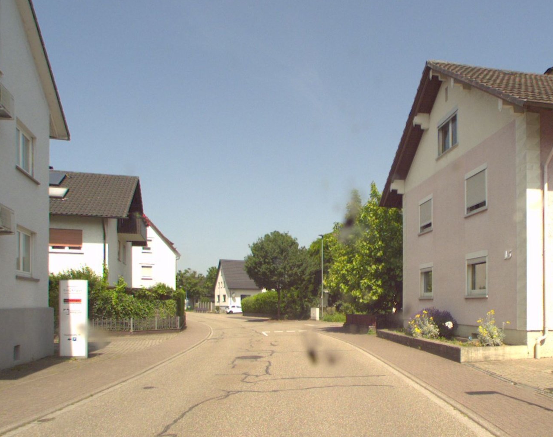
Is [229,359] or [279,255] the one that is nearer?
[229,359]

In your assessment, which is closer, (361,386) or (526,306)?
(361,386)

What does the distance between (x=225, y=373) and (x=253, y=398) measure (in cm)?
303

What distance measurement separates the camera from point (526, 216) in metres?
10.5

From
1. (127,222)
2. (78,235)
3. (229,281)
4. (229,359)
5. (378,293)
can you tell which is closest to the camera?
(229,359)

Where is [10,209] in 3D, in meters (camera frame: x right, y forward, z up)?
(-6.48, 11.43, 0.11)

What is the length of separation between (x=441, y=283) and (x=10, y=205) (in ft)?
43.7

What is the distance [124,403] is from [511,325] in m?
9.72

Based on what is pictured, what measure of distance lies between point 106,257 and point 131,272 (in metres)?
9.80

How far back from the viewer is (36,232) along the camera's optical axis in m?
13.2

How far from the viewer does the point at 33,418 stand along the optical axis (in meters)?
6.00

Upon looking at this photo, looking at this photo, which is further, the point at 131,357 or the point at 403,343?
the point at 403,343

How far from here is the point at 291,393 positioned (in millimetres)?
7040

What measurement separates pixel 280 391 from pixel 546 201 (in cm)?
849

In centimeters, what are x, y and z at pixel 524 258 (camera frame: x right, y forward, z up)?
(653, 1035, -100)

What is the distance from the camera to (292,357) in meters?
12.0

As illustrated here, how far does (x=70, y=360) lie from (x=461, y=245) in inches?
497

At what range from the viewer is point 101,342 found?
1896cm

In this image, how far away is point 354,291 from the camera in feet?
65.7

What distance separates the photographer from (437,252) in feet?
50.2

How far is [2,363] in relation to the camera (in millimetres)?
9997

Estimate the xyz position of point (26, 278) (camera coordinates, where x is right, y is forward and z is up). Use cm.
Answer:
(-677, 1228, -173)

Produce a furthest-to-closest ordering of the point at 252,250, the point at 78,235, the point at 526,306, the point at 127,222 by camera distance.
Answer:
the point at 252,250 → the point at 127,222 → the point at 78,235 → the point at 526,306
